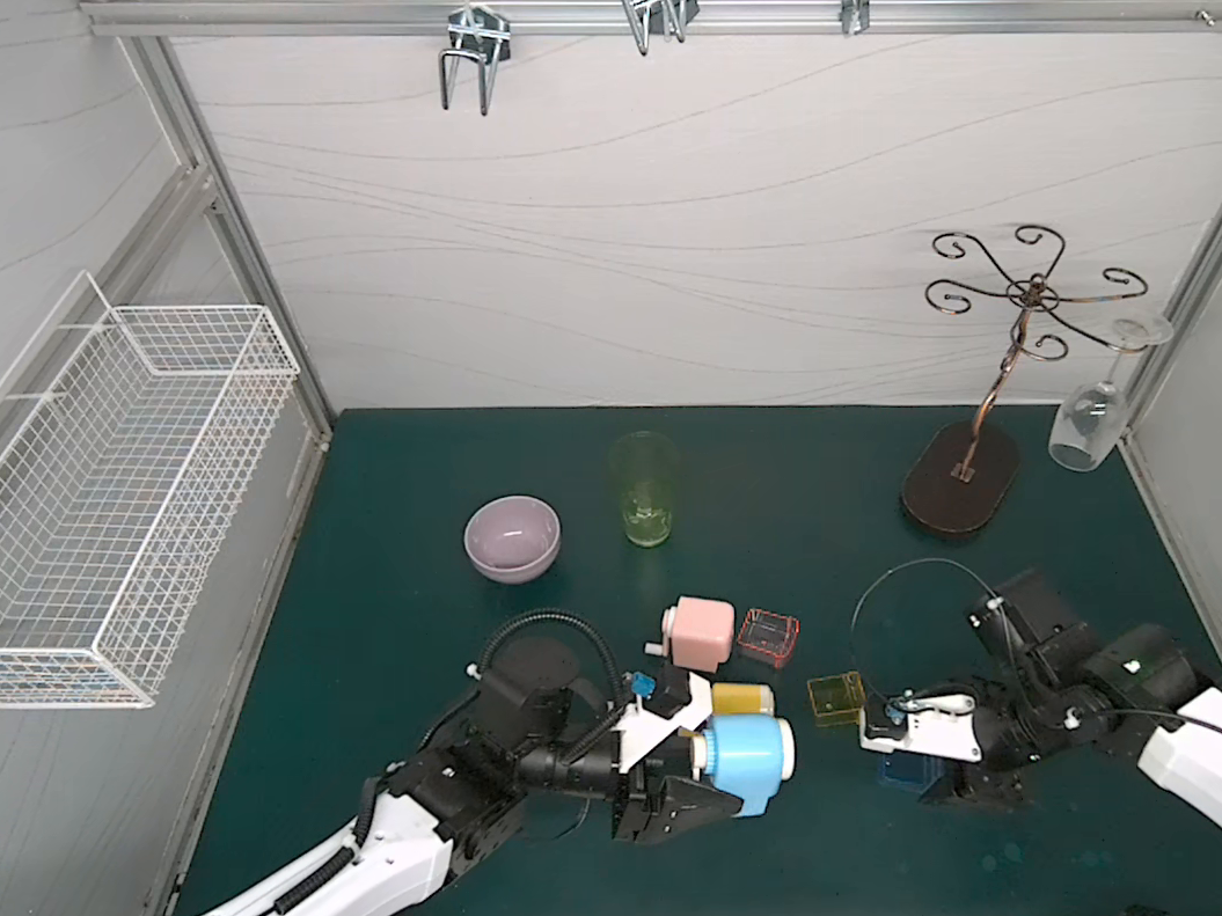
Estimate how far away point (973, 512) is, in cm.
111.8
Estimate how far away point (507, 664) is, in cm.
63.0
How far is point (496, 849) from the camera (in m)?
0.612
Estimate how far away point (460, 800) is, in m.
0.594
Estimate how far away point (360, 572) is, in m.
1.058
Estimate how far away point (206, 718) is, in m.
0.973
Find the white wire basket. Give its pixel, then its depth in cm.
(118, 459), 75.6 cm
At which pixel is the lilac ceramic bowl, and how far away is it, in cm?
(514, 537), 104.7 cm
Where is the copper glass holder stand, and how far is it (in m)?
(966, 473), 1.144 m
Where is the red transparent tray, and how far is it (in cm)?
(772, 643), 99.5 cm
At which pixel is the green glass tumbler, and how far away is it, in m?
(643, 460), 1.009 m
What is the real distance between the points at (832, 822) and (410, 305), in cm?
82.6
